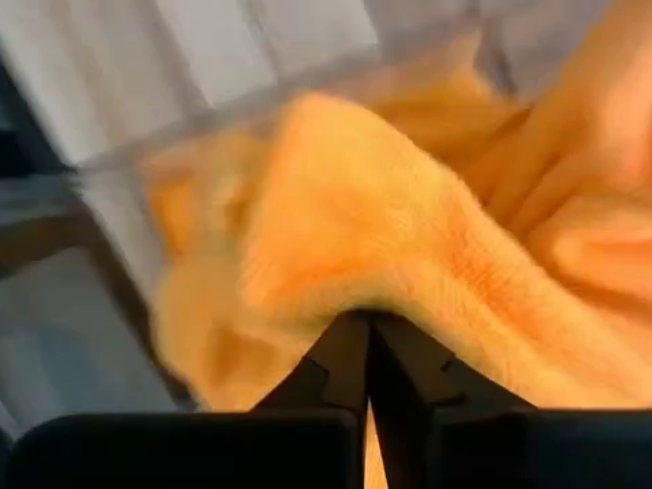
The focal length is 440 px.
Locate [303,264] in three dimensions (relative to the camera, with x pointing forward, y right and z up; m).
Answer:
(0.101, -0.005, -0.005)

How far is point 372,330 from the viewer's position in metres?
0.088

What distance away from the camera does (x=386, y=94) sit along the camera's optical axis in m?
0.186

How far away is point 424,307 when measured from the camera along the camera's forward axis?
0.090m

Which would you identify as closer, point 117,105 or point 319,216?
point 319,216

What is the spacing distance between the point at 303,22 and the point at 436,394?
0.584ft

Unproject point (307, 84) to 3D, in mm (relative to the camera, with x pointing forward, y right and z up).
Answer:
(200, -8, 72)

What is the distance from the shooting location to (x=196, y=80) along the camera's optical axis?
21.2 cm

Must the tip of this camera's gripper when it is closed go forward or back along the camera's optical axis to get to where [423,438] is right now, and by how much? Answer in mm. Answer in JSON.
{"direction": "back", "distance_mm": 47}

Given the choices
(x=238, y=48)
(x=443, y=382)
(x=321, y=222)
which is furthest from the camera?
(x=238, y=48)

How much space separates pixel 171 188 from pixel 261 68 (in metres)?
0.078

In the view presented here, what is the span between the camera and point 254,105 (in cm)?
20.9

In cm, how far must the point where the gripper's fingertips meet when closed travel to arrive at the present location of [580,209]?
6.1

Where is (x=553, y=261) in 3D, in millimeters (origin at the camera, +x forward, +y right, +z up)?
(113, 59, -4)

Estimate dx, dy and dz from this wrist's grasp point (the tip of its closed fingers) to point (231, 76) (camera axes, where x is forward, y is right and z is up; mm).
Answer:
(98, -56, 98)

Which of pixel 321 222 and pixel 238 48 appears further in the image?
pixel 238 48

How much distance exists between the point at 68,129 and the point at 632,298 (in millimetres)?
262

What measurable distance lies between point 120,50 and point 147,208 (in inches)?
3.12

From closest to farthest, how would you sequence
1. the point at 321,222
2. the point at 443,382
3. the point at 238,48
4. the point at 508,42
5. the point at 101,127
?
1. the point at 443,382
2. the point at 321,222
3. the point at 508,42
4. the point at 238,48
5. the point at 101,127

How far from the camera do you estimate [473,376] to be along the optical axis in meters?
0.067

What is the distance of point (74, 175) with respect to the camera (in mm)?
245

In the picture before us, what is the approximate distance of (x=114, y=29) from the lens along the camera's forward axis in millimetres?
214

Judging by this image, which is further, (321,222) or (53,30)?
(53,30)

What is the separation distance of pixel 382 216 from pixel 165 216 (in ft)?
0.555

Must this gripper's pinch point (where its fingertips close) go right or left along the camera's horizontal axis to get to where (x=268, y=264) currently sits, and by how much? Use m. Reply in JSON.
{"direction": "left", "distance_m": 0.025}

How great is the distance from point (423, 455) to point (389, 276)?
3.7 cm

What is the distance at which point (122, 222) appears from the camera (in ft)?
0.806
